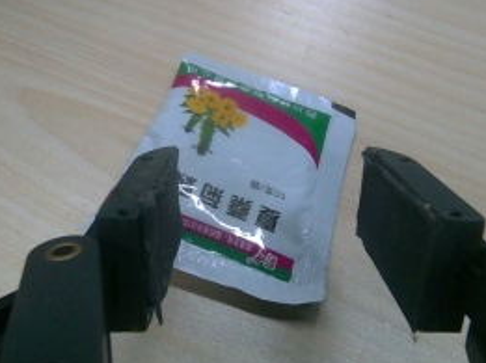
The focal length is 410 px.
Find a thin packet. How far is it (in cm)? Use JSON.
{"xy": [259, 134], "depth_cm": 13.6}
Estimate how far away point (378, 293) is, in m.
0.121
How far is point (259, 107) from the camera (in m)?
0.143
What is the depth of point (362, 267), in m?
0.125
